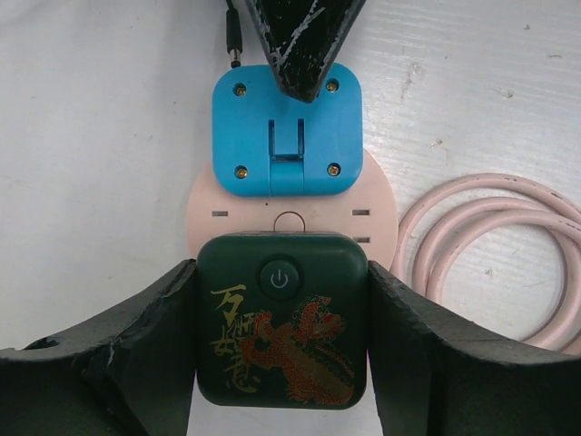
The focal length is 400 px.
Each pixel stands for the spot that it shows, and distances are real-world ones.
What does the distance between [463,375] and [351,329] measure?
6.1 centimetres

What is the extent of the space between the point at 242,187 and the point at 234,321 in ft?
0.22

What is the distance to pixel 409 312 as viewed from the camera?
0.09 meters

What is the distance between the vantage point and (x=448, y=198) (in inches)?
7.94

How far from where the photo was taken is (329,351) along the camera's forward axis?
12.1 cm

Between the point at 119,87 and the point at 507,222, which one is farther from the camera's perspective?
the point at 119,87

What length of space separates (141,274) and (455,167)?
0.595 feet

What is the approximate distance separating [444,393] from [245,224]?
132mm

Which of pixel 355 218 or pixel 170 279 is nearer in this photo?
pixel 170 279

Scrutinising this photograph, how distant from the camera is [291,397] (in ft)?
0.40

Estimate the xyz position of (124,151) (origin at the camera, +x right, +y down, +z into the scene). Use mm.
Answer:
(-95, -39, 225)

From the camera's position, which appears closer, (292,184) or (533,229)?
(292,184)

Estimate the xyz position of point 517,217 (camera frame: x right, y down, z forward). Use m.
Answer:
(0.114, 0.000, 0.193)

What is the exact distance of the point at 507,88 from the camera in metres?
0.20

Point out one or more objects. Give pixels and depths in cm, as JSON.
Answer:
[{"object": "pink socket", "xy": [201, 213], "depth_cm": 19.3}, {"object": "blue plug", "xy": [287, 127], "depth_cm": 16.8}, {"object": "green adapter", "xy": [281, 345], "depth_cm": 12.2}]

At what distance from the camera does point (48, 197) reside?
0.22m

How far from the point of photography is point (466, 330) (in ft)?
0.27

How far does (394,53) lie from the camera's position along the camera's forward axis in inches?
8.27
